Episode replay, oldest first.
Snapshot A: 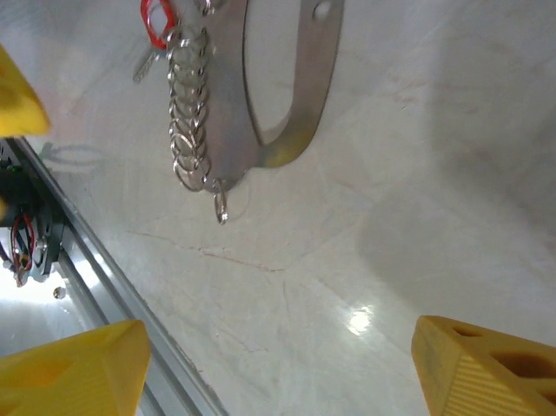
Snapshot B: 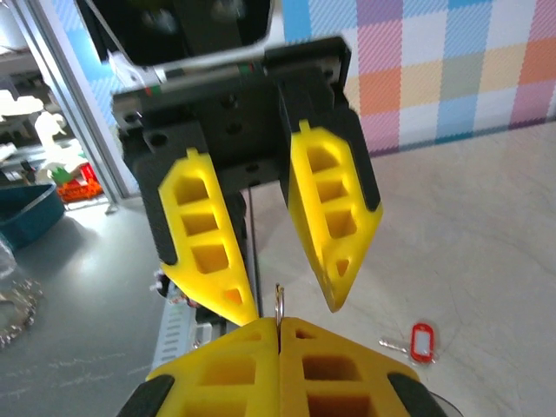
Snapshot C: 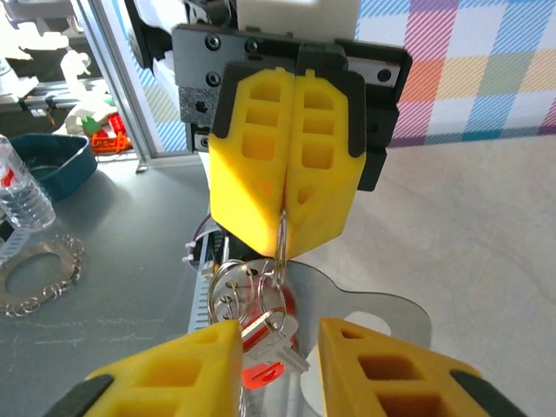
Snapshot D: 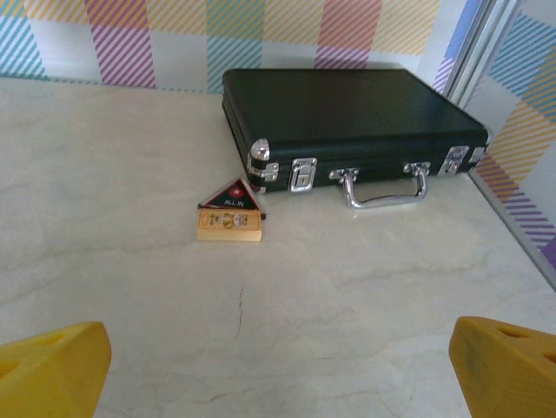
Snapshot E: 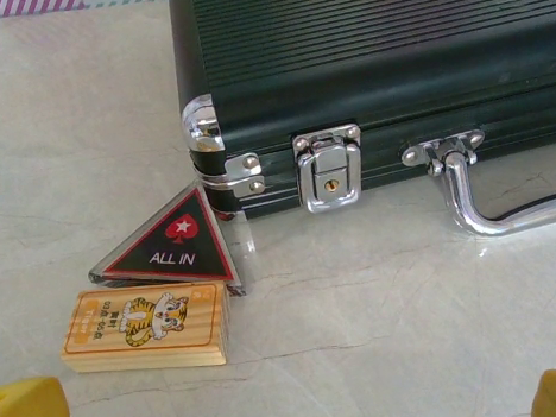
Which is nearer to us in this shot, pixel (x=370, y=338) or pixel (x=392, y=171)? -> pixel (x=370, y=338)
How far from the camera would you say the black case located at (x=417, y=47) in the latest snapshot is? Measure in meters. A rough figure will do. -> 0.18
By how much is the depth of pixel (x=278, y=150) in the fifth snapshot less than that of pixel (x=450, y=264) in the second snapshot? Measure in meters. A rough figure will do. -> 0.27
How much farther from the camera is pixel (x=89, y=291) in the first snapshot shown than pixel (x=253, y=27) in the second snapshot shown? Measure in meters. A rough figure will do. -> 0.17
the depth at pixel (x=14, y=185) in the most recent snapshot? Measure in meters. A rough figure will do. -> 0.26
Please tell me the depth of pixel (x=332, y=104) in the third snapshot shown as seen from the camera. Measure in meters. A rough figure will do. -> 0.12
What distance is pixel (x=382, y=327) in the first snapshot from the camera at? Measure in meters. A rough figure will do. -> 0.12
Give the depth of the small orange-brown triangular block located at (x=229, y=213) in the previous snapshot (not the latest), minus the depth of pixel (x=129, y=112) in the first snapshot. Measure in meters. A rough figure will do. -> 0.10
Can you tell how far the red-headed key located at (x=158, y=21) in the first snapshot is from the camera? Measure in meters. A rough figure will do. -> 0.20
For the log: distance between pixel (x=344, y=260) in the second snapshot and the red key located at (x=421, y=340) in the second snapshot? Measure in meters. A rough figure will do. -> 0.31
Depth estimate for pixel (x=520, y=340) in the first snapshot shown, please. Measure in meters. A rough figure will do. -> 0.07
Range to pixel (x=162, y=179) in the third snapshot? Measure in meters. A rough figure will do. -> 0.73
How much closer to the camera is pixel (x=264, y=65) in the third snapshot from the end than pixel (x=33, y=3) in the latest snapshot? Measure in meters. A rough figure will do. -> 0.31
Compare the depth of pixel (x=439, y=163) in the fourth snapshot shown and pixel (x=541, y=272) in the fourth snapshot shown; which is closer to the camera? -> pixel (x=541, y=272) in the fourth snapshot shown
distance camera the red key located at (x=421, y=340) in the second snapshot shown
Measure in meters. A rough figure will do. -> 0.36
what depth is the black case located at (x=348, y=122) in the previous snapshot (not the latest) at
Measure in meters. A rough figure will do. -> 0.39
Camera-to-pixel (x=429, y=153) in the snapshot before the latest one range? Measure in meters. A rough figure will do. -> 0.39
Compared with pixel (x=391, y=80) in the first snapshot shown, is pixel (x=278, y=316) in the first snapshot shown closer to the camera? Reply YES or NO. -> NO
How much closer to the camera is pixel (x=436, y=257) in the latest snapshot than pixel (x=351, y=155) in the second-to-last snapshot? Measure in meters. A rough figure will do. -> 0.17
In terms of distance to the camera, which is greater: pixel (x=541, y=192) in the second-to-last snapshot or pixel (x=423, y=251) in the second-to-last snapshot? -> pixel (x=541, y=192) in the second-to-last snapshot
